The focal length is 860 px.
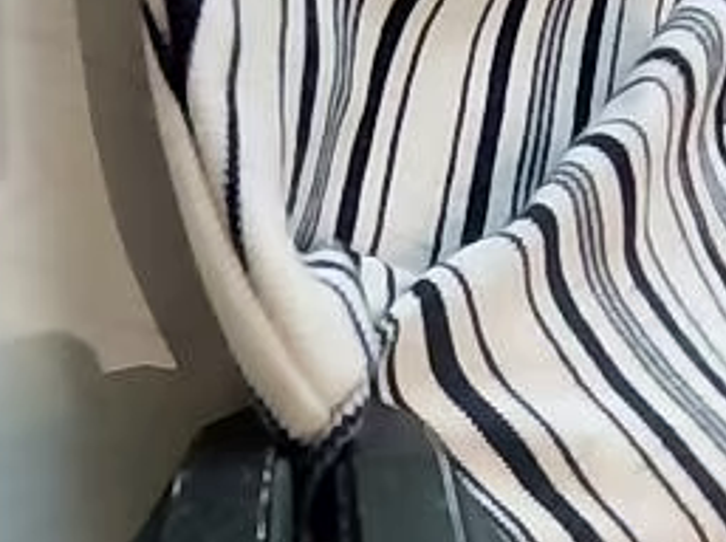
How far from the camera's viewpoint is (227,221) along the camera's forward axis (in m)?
0.090

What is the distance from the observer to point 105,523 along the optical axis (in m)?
0.088

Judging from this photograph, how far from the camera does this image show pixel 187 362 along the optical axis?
0.312 ft

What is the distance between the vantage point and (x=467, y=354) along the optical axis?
109 mm

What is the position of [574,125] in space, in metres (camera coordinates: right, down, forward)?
(0.032, -0.022, 0.134)

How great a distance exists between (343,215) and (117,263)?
30mm

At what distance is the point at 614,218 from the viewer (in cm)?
12.9

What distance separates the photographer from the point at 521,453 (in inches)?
4.29

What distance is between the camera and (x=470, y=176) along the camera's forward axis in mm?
123

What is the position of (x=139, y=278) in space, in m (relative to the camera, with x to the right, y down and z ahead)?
(-0.025, 0.001, 0.094)

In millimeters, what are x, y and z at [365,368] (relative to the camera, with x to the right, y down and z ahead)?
(0, 10, 90)

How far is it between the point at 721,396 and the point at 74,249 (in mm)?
99

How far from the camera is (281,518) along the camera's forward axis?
0.072 m

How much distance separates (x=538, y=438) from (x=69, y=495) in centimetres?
5.9

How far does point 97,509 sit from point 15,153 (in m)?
0.038

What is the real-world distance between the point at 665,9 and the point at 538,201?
0.177ft

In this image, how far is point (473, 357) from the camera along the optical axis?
0.358 ft
